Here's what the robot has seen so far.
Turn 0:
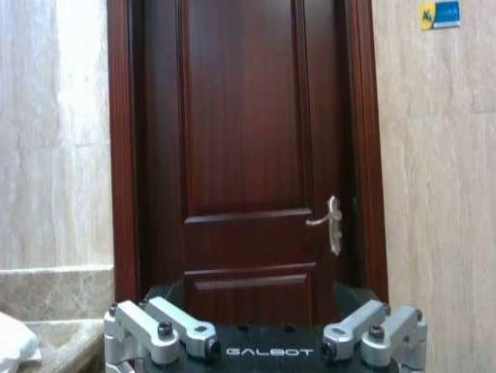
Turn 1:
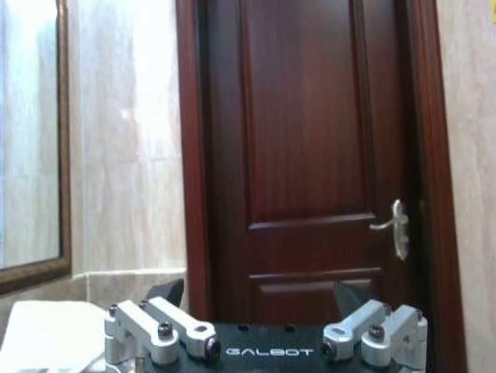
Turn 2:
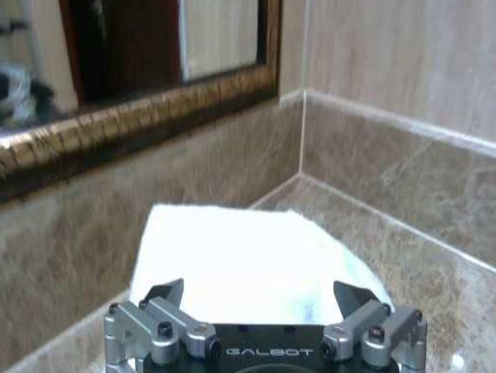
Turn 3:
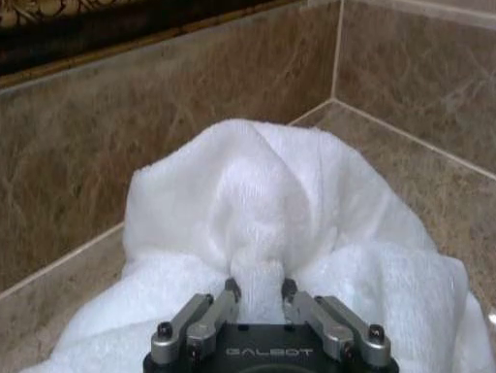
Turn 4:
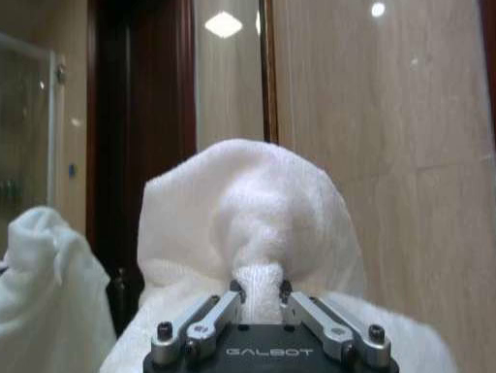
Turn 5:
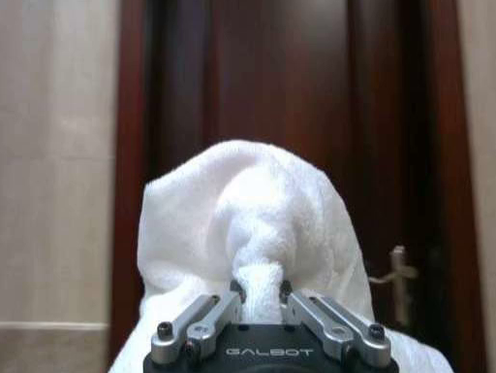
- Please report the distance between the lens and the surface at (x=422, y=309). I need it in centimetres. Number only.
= 76.0
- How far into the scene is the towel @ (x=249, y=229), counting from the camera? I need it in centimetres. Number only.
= 19.0
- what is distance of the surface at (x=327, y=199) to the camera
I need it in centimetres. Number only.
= 22.0
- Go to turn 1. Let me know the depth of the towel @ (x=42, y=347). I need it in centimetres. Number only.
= 65.2
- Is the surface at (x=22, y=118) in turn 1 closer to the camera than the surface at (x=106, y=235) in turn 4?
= Yes.
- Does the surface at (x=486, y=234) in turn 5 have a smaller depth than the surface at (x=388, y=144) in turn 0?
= Yes.
